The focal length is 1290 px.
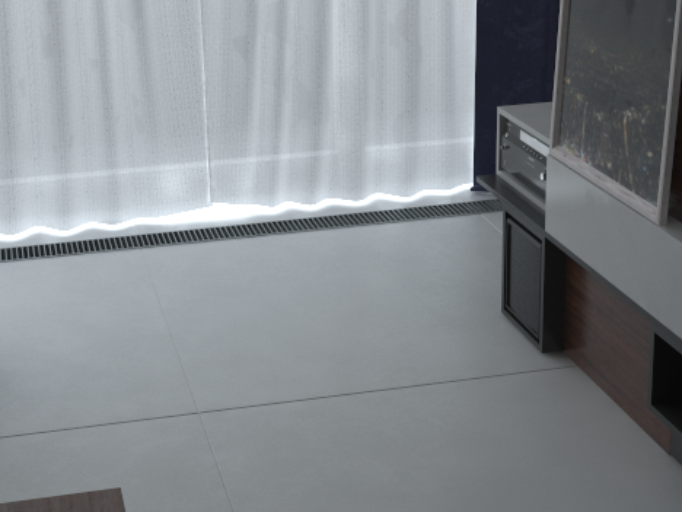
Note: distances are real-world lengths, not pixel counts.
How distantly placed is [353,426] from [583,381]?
57 centimetres

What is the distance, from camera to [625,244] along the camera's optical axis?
2.71 metres

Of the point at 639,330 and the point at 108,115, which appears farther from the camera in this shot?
the point at 108,115

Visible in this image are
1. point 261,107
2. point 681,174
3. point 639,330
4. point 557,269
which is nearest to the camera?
point 681,174

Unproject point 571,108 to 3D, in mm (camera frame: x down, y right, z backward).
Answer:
(-330, 513, -2912)

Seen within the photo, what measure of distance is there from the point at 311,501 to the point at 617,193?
88cm

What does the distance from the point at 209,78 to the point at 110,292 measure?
2.63 feet

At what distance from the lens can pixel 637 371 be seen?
9.40 ft

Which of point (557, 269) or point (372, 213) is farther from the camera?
point (372, 213)

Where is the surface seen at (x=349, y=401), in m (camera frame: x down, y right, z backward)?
(0.32, 0.01, -2.99)

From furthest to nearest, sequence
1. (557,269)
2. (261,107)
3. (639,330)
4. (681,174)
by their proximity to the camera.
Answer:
(261,107)
(557,269)
(639,330)
(681,174)

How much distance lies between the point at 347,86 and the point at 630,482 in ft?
5.93

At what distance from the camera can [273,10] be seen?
155 inches

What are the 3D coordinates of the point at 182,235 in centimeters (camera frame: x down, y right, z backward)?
(-6, -49, -400)

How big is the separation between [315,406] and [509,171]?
0.87m

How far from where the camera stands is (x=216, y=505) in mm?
2592

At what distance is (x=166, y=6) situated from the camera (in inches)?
152

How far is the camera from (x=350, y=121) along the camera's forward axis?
414cm

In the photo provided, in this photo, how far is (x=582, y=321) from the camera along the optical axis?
310cm

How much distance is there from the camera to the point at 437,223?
406cm

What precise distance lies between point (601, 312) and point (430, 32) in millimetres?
1449

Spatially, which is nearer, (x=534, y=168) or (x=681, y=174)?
(x=681, y=174)

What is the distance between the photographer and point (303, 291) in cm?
357
